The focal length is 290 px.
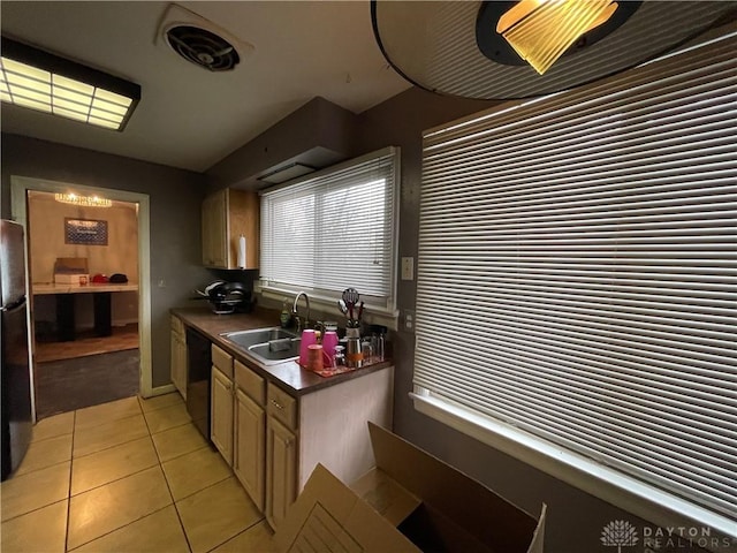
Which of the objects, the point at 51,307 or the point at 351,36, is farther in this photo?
the point at 51,307

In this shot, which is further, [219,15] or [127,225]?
[127,225]

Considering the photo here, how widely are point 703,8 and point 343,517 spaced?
1.26 meters

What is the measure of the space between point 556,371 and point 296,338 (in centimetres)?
164

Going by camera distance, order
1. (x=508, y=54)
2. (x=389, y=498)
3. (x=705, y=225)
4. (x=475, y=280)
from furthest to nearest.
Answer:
(x=475, y=280), (x=389, y=498), (x=705, y=225), (x=508, y=54)

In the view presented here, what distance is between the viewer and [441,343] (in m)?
1.45

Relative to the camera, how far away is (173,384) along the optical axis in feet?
10.3

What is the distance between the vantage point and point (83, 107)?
183 centimetres

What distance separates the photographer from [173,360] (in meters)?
3.06

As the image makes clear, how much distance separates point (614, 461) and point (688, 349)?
44 cm

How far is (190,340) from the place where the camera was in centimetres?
240

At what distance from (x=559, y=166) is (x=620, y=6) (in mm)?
733

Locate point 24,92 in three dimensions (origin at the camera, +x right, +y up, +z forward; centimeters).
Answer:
(-199, 106, 166)

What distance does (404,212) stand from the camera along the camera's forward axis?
1.62 metres

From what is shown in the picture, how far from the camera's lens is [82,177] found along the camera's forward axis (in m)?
2.61

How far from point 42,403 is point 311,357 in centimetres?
320

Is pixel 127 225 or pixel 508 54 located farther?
pixel 127 225

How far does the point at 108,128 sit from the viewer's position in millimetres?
2145

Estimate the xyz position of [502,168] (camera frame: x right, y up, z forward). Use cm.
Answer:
(58, 46, 123)

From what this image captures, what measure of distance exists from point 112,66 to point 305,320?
1.81m

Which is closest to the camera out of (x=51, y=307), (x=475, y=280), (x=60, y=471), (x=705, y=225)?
(x=705, y=225)

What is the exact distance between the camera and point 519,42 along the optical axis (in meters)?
0.49

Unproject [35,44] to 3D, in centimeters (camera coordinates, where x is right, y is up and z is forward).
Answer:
(-156, 108, 134)
